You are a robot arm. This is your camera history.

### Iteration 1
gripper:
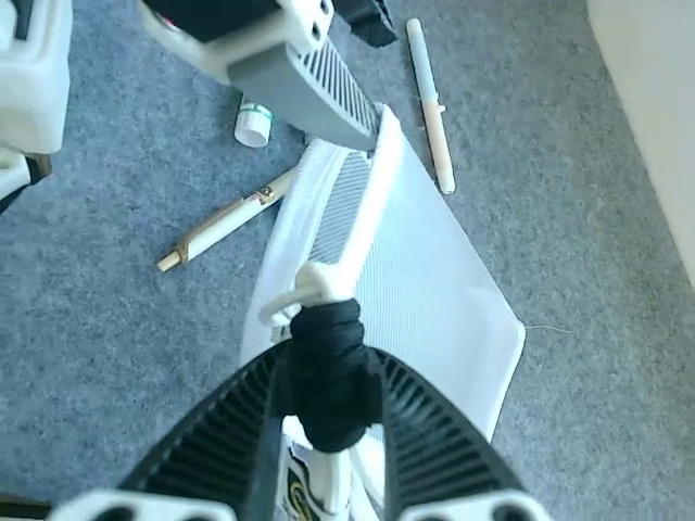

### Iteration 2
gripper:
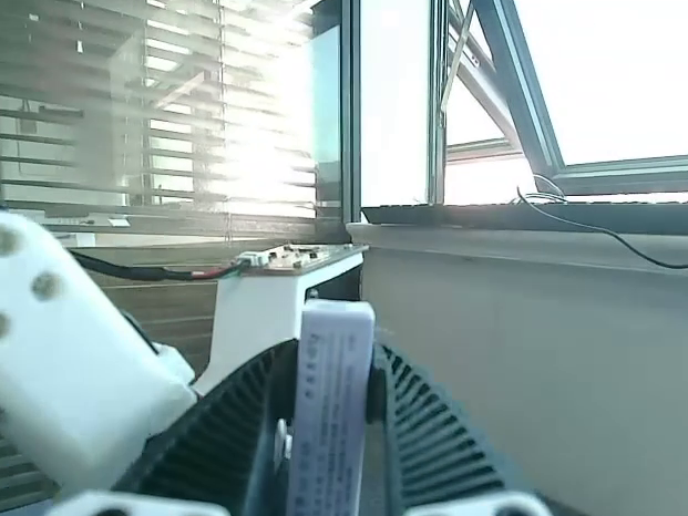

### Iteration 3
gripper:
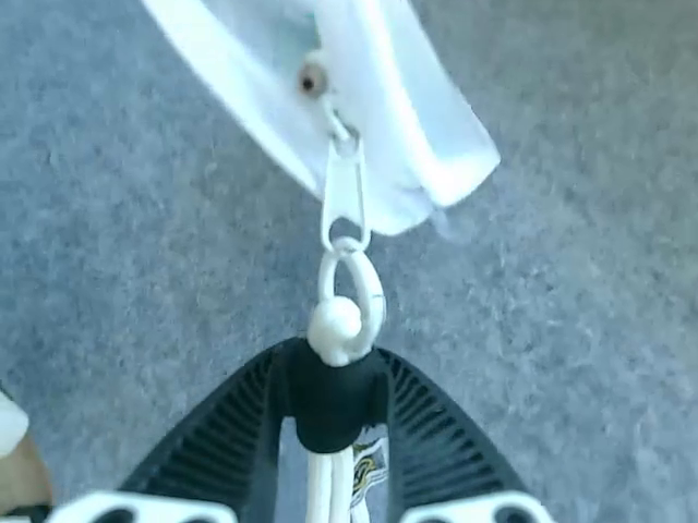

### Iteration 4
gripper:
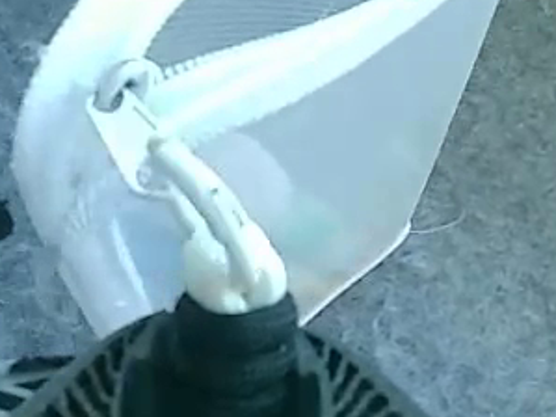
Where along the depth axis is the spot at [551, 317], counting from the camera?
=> 337 mm.
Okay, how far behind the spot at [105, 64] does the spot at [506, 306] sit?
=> 203 mm.
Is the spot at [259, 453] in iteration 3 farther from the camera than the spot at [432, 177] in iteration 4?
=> No.
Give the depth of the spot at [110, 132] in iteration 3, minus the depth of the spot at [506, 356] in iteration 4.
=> -62 mm.
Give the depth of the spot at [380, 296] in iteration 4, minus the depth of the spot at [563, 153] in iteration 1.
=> -90 mm.
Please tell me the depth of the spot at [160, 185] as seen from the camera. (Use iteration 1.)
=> 261 mm.
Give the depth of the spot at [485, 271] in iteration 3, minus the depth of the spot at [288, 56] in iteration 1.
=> 116 mm.
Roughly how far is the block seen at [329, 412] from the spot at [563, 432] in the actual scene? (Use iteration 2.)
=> 450 mm.
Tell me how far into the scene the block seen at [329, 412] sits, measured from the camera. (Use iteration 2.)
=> 115 mm.
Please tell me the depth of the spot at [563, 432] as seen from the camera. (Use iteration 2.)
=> 485 mm.
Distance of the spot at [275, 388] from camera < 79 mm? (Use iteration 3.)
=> No.
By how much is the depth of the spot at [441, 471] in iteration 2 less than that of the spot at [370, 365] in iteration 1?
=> 33 mm.
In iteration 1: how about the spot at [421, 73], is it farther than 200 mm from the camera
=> Yes.
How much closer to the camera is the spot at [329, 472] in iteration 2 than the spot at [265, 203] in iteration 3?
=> 137 mm.
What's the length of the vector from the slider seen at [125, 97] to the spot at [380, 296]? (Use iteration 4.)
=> 218 mm.
